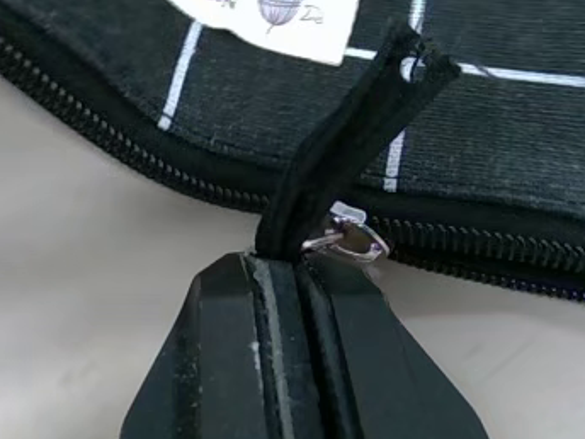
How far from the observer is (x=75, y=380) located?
0.107 m

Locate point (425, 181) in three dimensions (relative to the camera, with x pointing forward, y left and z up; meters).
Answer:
(0.108, -0.021, 0.006)

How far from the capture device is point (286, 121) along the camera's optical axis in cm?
11.1

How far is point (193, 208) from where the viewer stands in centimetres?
11.0

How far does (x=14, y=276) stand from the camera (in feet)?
0.359

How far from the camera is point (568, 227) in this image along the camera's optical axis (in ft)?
0.354

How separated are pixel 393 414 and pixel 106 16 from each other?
0.082 m

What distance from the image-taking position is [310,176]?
8.9 centimetres

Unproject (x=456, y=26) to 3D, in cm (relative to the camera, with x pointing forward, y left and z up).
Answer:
(12.1, -2.8, 3.4)

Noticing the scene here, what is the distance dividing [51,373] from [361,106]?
0.067 metres

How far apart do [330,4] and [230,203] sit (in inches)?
1.61

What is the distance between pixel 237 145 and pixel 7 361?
5.2 cm

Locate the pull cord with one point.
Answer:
(352, 147)

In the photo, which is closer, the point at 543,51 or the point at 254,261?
the point at 254,261

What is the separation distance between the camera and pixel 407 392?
2.61 inches

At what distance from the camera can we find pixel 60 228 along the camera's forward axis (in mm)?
110
